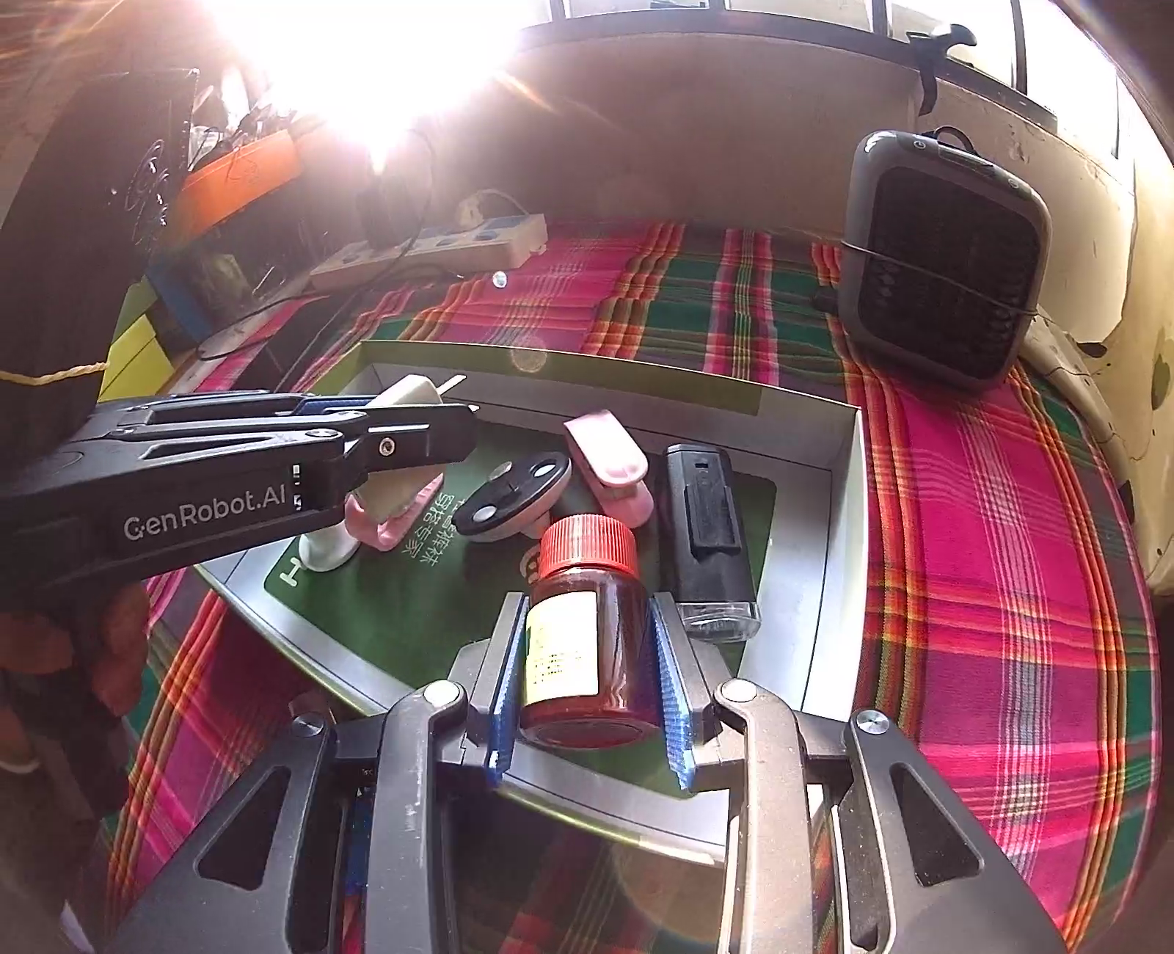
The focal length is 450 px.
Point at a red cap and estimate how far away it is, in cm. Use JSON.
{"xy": [585, 538], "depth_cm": 11.4}
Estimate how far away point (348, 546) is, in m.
0.16
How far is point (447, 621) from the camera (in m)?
0.14
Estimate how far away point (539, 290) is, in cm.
29.3
